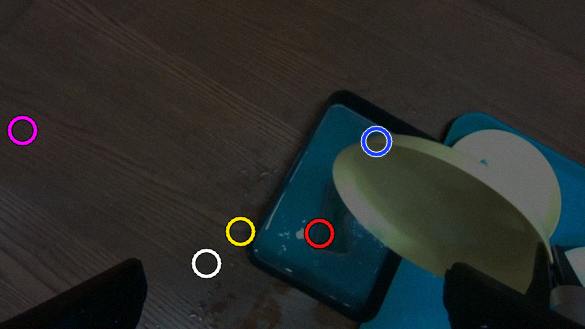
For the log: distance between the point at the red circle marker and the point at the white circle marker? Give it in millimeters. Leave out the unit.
158
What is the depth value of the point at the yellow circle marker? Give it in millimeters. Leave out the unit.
427
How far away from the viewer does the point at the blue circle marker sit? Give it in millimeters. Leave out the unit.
241
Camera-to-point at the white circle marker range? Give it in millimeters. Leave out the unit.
415
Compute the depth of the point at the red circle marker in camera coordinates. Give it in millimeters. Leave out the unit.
431
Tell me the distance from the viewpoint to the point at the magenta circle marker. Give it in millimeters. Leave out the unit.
431
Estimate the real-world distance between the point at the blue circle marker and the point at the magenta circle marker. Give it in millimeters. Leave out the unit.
482
